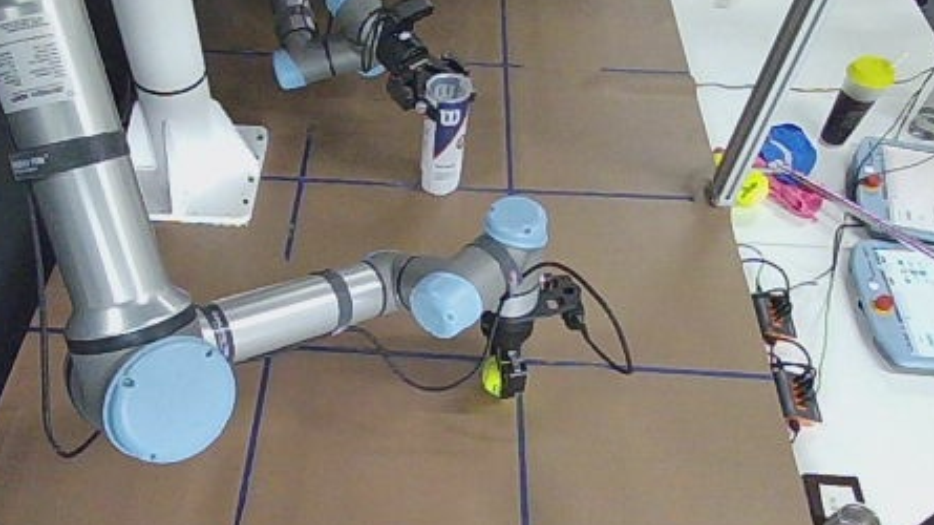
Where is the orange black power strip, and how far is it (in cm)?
(798, 395), 127.8 cm
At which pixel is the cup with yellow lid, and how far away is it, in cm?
(865, 76), 155.9 cm
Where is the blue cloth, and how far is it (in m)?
(788, 143), 1.685 m
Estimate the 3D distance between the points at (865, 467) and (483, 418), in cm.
63.1
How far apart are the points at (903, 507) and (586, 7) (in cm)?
127.7
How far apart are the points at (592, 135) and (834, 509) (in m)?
0.841
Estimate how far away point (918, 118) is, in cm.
172.5
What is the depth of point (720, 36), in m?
1.940
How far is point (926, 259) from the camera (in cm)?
143.6
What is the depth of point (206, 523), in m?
1.073
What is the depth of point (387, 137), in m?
1.556
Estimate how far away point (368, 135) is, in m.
1.559
